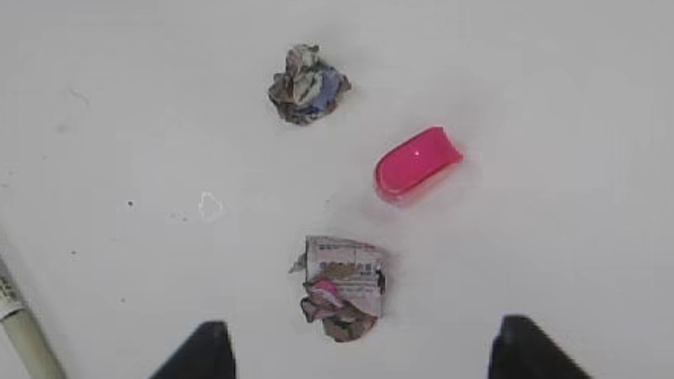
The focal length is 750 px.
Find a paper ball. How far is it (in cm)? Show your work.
Pixel: (343, 288)
Endpoints: (333, 338), (343, 239)
Size in the image = √((343 - 333)² + (338 - 239)²) = 100 px
Actual size ≈ 4.4 cm
Distance from the camera = focal length × actual size / size in the image = 750 × 4.4 / 100 = 33.0 cm
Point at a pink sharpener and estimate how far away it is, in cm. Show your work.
Pixel: (418, 164)
Endpoints: (377, 189), (450, 139)
Size in the image = √((450 - 377)² + (189 - 139)²) = 88 px
Actual size ≈ 3.9 cm
Distance from the camera = focal length × actual size / size in the image = 750 × 3.9 / 88 = 33.2 cm
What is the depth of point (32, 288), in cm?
36.3
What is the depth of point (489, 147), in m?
0.34
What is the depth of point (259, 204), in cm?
35.5
